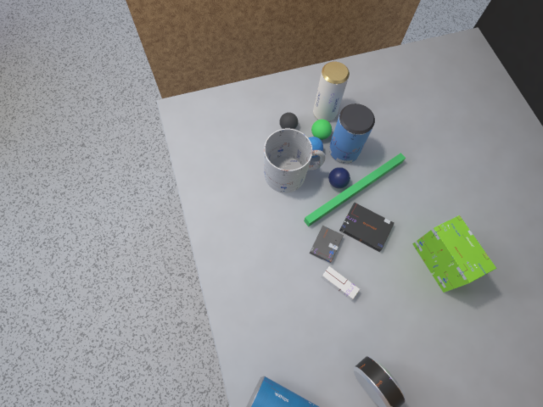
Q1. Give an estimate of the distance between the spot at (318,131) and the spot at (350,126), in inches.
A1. 4 inches

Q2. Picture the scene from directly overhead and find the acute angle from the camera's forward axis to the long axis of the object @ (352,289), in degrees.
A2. 56 degrees

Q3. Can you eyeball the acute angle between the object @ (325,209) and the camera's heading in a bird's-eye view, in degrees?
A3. 50 degrees

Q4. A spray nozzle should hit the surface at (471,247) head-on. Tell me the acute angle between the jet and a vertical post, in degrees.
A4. 0 degrees

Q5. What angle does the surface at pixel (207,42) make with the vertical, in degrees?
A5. 0 degrees

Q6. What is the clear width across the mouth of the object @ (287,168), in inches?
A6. 3 inches

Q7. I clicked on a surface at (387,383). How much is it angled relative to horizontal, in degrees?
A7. 2 degrees

